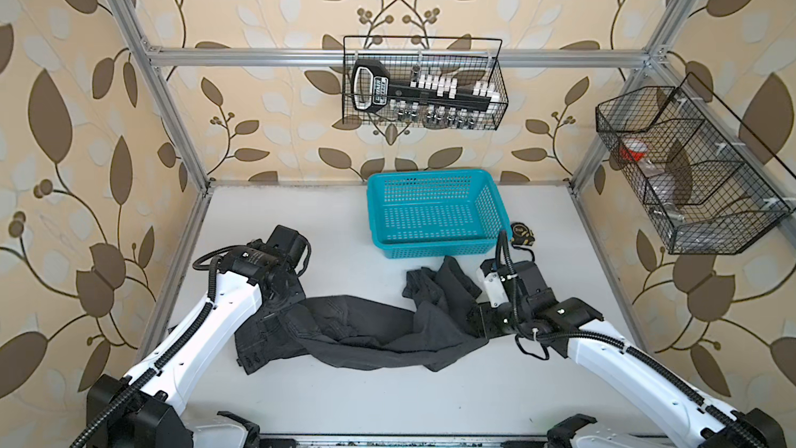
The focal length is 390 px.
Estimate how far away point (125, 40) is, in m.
0.887
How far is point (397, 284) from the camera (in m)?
1.002
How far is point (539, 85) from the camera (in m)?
0.986
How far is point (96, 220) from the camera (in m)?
0.793
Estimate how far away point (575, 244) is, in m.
1.097
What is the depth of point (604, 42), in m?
0.922
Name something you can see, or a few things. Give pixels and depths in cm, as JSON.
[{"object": "red white small item", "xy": [634, 151], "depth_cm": 82.3}, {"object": "black white tool set", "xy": [372, 89], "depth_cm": 86.5}]
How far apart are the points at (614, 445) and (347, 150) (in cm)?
91.0
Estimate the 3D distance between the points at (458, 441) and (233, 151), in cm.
95.6
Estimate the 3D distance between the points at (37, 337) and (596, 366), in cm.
87.3
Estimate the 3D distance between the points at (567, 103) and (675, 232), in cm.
52.9
